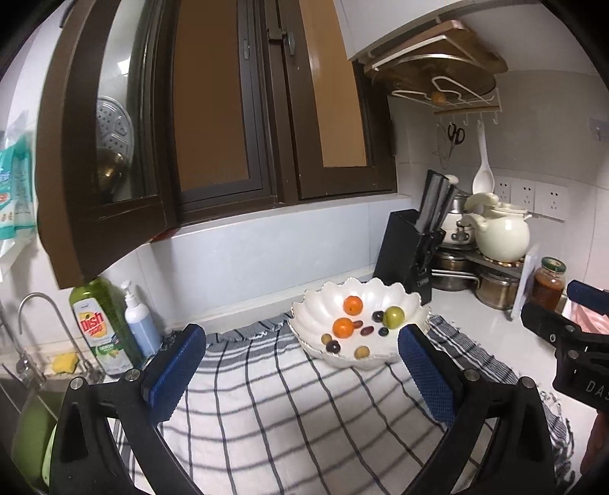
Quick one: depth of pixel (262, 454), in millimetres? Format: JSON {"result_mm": 236}
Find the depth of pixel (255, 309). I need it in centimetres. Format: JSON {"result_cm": 54.8}
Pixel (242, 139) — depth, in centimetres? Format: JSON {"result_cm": 58.1}
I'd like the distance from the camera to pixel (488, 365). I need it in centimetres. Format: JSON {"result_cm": 29.6}
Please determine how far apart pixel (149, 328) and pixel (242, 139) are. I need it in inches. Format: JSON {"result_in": 21.1}
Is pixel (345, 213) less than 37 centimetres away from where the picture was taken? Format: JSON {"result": false}
